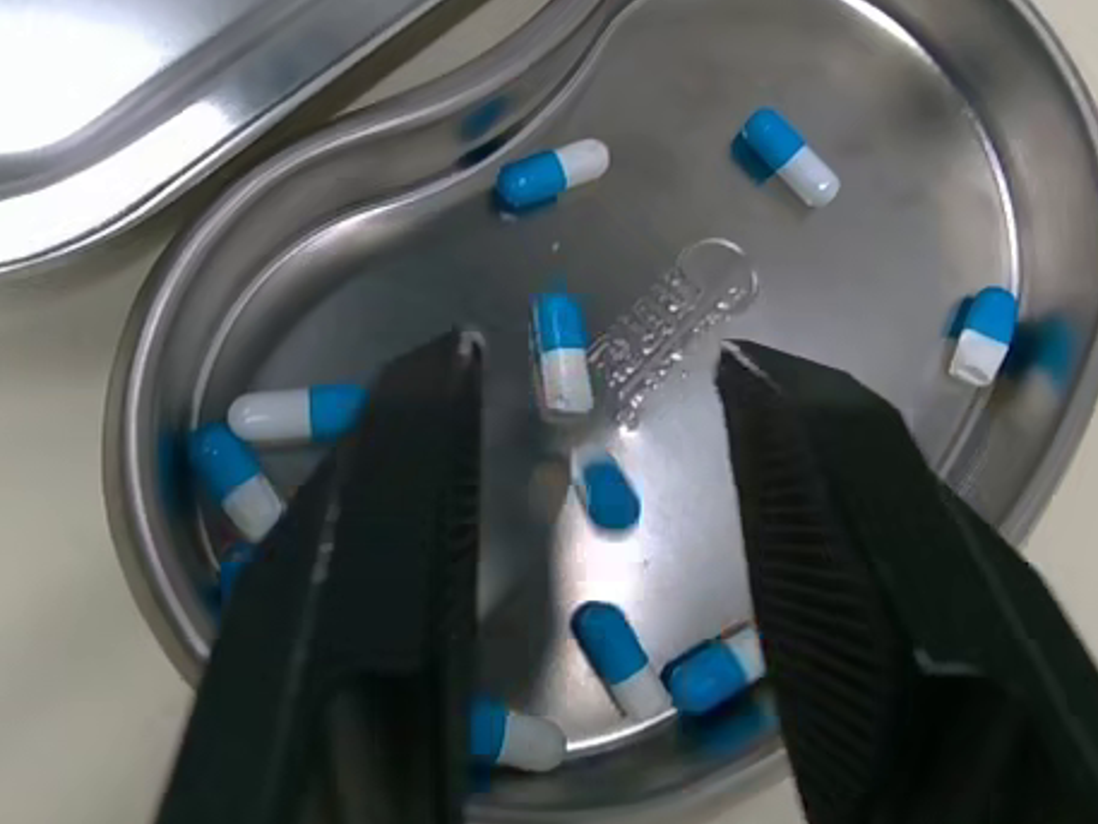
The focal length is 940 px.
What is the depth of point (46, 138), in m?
0.158
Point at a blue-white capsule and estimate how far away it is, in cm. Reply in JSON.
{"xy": [772, 135], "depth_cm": 18.0}
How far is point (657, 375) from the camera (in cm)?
16.8
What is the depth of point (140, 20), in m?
0.168
